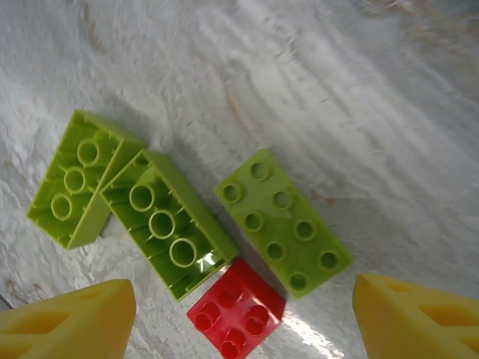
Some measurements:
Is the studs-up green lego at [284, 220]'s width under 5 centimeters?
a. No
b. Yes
b

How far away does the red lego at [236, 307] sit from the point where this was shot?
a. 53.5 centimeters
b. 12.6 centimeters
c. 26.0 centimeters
b

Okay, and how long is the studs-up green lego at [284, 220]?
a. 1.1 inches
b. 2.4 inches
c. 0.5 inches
b

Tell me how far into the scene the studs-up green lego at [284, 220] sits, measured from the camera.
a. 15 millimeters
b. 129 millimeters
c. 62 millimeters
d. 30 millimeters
b

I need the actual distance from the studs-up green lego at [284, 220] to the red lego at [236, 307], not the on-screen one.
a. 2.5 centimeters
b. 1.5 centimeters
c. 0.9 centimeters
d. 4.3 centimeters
d

